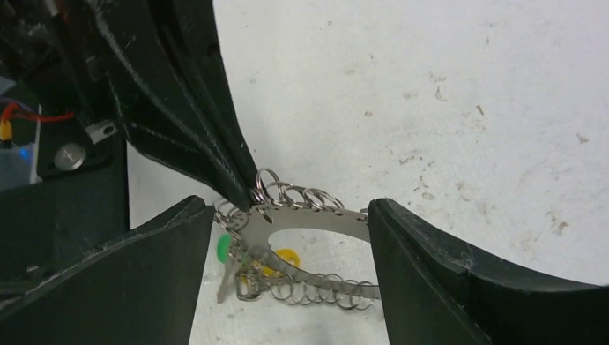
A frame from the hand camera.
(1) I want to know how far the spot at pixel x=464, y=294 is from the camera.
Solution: about 6.9 centimeters
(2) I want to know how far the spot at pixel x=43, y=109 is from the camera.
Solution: about 38.7 centimeters
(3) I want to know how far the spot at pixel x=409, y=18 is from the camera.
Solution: about 44.1 centimeters
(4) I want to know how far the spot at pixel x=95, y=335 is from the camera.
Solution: about 6.8 centimeters
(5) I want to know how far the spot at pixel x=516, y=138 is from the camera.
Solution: about 35.9 centimeters
